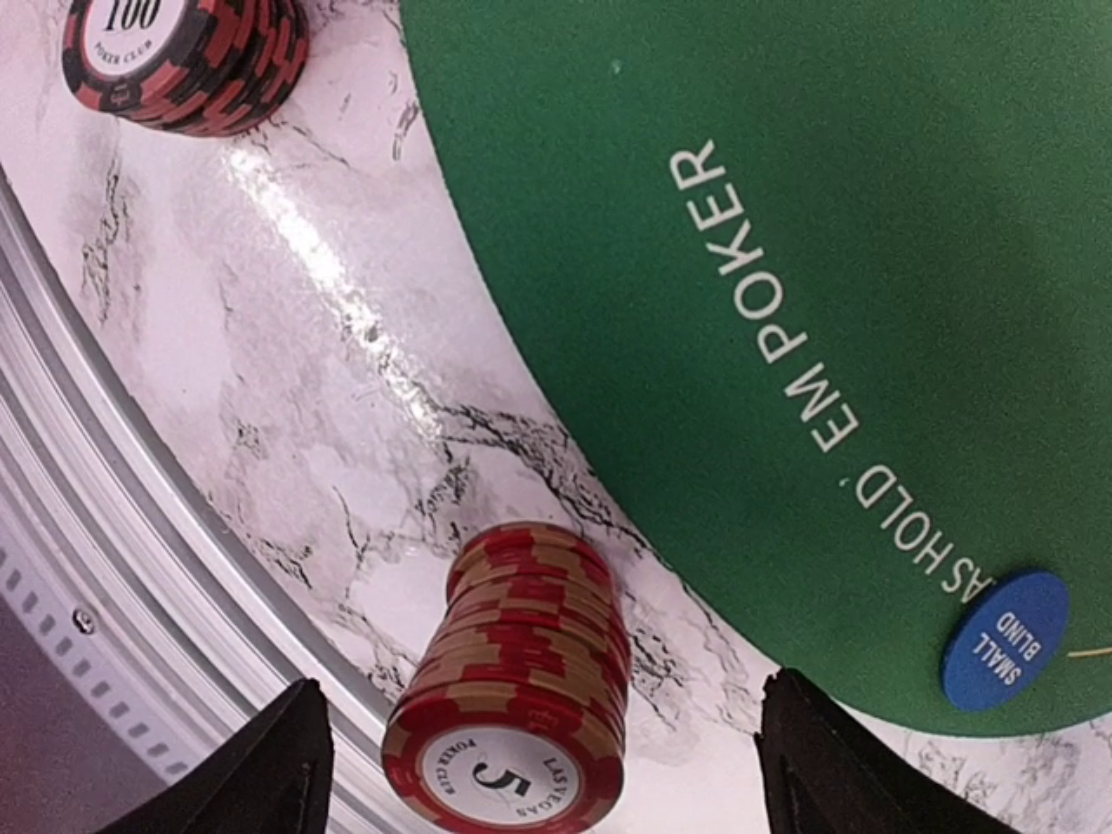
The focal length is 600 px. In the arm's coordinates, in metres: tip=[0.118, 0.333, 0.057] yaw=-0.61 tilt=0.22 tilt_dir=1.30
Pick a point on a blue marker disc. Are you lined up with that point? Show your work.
Blue marker disc: at (1001, 647)
Where the gripper would land: (548, 716)
Gap right in the image ≈ 0.129 m
Gap up in the image ≈ -0.026 m (as if seen from straight overhead; perspective puts the point's pixel above the landing spot)
Image right, in the arm's axes = (cos(yaw), sin(yaw)) = (cos(-0.61), sin(-0.61)) = (0.820, -0.573)
Image up, in the arm's axes = (-sin(yaw), cos(yaw)) = (0.573, 0.820)
Move = gap right × image right + gap up × image up = 0.129 × (0.820, -0.573) + (-0.026) × (0.573, 0.820) = (0.091, -0.095) m
Target = tip + move = (0.118, 0.333) + (0.091, -0.095) = (0.209, 0.238) m
Distance to move = √(0.091² + (-0.095)²) = 0.132 m
Lined up (within 0.02 m)? 0.132 ≥ 0.02, so no
